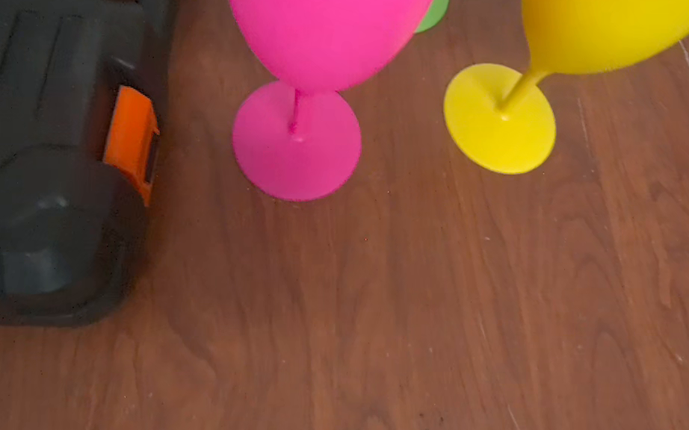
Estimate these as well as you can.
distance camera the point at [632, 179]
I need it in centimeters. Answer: 31 cm
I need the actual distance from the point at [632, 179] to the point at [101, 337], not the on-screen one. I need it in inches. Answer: 12 in
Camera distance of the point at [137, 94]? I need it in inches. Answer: 8 in
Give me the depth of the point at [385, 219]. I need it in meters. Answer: 0.28 m
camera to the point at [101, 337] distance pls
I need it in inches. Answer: 10 in
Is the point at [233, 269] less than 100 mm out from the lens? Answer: no
